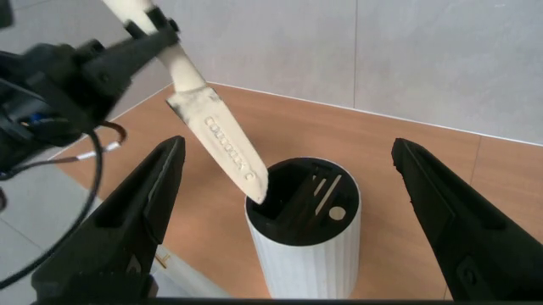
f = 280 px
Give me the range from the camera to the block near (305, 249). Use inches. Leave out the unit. 12.6
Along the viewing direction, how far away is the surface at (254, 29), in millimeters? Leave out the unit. 800
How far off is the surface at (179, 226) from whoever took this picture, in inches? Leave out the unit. 22.8
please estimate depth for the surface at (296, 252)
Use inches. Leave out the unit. 12.6
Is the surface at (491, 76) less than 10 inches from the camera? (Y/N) N
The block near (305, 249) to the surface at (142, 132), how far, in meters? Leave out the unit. 0.768
